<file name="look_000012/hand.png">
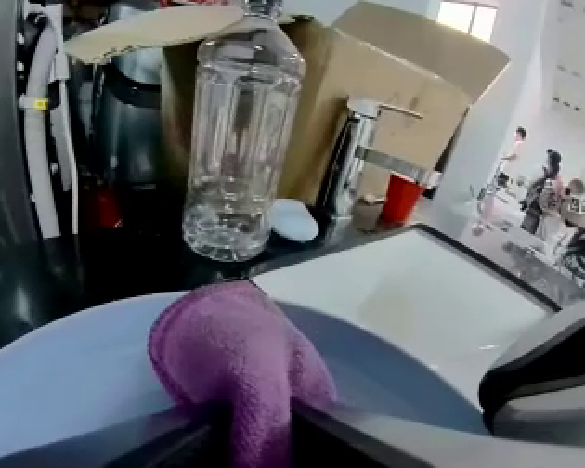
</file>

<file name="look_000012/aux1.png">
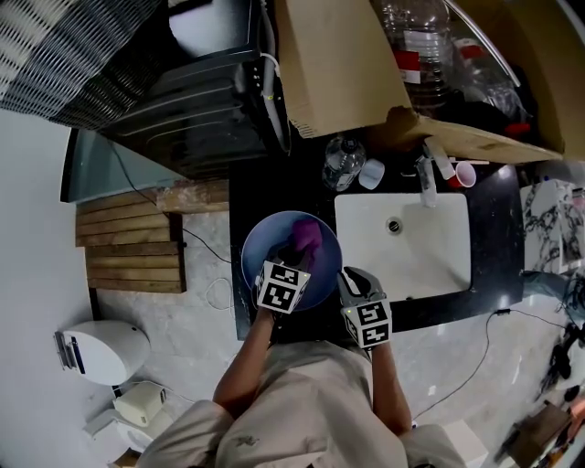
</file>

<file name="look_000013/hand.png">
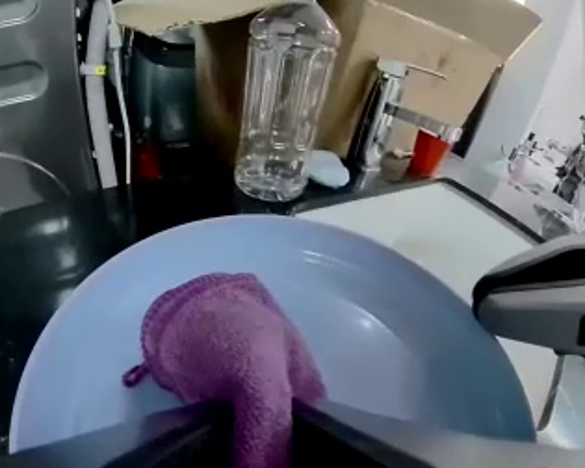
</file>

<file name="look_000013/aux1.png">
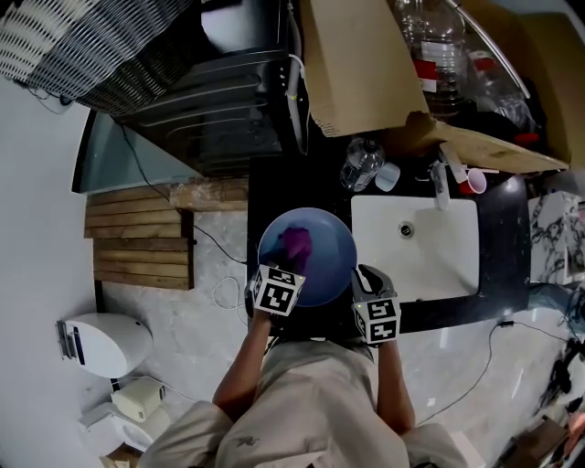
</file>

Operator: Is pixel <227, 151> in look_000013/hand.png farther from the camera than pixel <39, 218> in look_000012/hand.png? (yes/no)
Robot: yes
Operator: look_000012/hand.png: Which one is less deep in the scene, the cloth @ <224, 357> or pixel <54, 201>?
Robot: the cloth @ <224, 357>
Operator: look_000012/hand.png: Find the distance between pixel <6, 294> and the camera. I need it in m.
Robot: about 0.136 metres
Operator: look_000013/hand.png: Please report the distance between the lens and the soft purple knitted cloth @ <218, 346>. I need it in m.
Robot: about 0.093 metres
